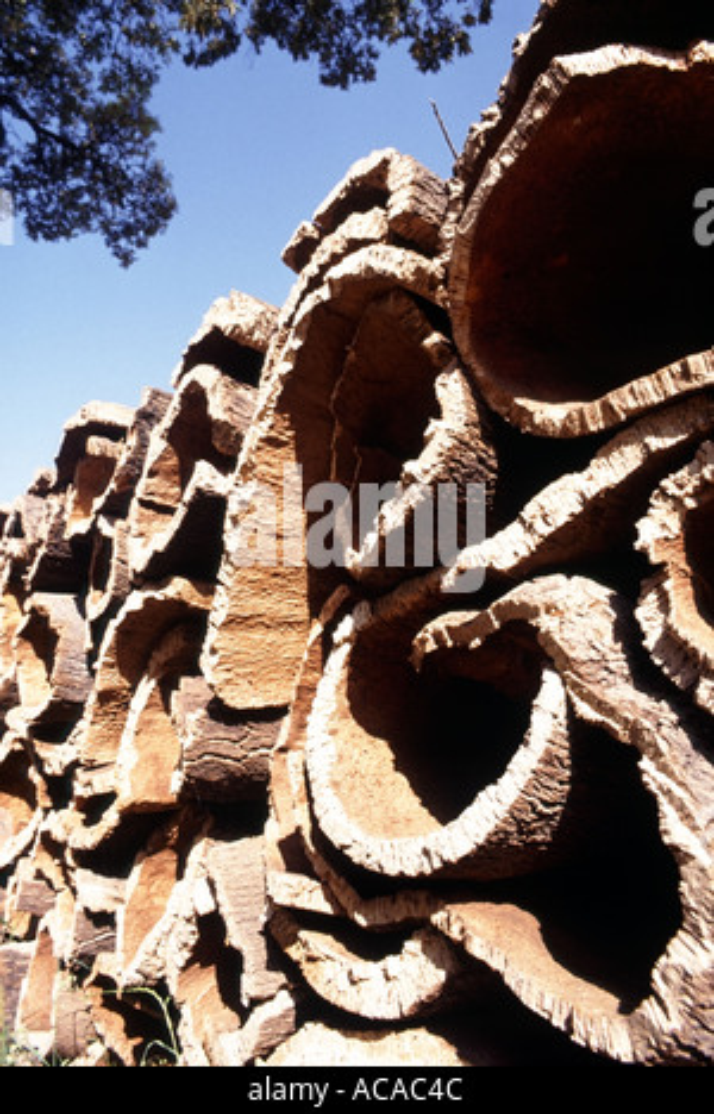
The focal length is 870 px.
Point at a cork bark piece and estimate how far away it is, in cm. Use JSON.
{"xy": [289, 479], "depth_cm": 103.4}
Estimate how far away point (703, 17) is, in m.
0.685
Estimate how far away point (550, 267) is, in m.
0.796
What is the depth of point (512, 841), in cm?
66.1
